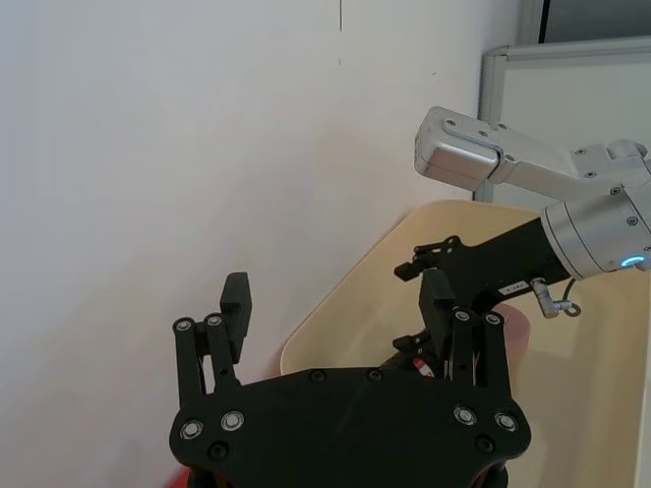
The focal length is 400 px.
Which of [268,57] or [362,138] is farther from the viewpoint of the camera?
[362,138]

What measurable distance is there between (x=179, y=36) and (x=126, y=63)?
0.035m

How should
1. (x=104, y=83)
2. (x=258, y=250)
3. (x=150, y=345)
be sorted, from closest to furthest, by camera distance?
(x=104, y=83) → (x=150, y=345) → (x=258, y=250)

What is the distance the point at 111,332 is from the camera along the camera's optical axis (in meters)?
0.207

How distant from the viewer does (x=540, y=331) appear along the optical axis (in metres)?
0.422

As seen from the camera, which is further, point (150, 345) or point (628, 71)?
point (628, 71)

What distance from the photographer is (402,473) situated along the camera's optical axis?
0.090m

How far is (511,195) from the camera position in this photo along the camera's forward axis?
2.589 ft

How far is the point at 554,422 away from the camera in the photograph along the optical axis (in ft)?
1.082

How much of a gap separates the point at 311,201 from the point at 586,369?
0.291 metres

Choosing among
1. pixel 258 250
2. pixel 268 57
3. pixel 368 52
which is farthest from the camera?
pixel 368 52

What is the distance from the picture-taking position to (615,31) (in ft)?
2.524

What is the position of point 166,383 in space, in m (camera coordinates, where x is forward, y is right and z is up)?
(0.245, -0.097, -0.085)

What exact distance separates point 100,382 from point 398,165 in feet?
1.222

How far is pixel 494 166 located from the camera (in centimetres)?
22.1

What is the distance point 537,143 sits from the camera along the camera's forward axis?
0.785 feet

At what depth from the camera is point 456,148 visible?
21.5cm

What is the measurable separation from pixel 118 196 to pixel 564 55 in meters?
0.726

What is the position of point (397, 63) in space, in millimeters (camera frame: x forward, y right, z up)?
(416, 76, 190)

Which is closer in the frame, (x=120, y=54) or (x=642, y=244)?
(x=120, y=54)

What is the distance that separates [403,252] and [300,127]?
259 millimetres

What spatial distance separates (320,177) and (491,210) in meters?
0.267

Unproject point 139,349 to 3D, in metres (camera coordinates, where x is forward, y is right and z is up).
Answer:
(0.224, -0.104, -0.059)
